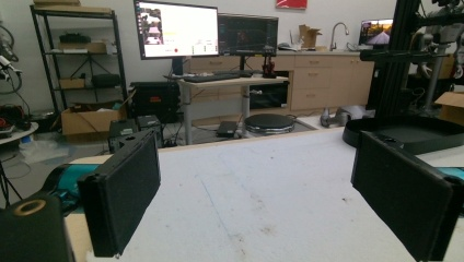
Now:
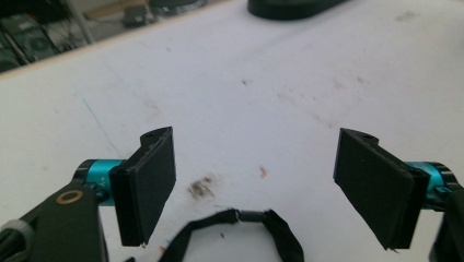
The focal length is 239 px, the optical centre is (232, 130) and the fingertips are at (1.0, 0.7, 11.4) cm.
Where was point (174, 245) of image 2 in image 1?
out of view
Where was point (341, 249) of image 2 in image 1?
out of view
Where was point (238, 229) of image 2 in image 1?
out of view
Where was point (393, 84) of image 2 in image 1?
out of view
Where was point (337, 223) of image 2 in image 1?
out of view
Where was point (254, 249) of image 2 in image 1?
out of view
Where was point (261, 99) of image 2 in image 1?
[363, 219]
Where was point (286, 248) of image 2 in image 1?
out of view
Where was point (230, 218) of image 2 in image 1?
out of view
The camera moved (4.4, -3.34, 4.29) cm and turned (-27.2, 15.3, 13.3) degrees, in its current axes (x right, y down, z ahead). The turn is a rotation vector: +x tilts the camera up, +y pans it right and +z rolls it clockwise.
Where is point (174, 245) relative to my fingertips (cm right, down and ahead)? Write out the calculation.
In image 1: out of view, so can't triangulate
Depth by eye ≈ 17.0 cm
Right of the camera = (x - centre x) * depth / focal length = (174 - 232) * 17.0 / 239 = -4.1 cm
Down from the camera = (y - centre y) * depth / focal length = (245 - 130) * 17.0 / 239 = 8.2 cm
Offset = (right, down, depth) - fingertips = (-4.1, 8.2, 17.0) - (1.0, 0.7, 11.4) = (-5.1, 7.5, 5.6) cm
Between the fingers? no
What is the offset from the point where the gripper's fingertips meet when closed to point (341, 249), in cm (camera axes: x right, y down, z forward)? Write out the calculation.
In image 1: out of view, so can't triangulate
Depth by eye ≈ 16.4 cm
Right of the camera ≈ 7.6 cm
Down from the camera ≈ 8.3 cm
Offset = (right, down, depth) - fingertips = (7.6, 8.3, 16.4) - (1.0, 0.7, 11.4) = (6.6, 7.6, 5.0) cm
Between the fingers? no
